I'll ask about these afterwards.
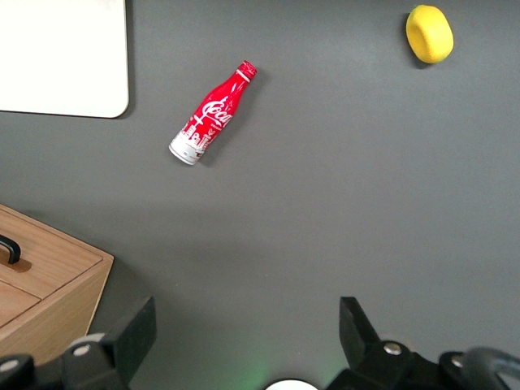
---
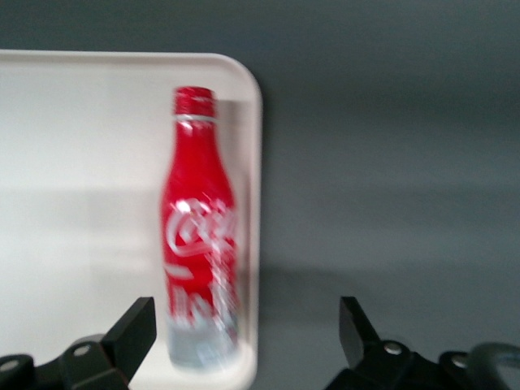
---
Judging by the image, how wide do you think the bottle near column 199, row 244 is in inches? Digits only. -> 2.0
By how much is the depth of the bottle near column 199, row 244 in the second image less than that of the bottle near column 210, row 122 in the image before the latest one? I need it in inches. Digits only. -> 11.2
